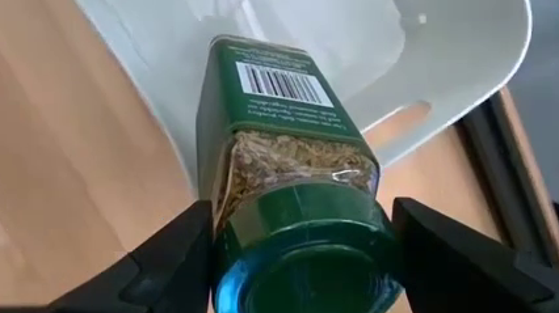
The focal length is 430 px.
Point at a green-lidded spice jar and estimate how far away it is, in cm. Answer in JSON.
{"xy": [285, 190], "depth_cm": 9.2}
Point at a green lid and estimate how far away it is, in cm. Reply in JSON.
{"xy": [231, 270], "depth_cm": 8.6}
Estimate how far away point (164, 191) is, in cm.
22.5
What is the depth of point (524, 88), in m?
1.110
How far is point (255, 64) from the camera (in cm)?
13.8
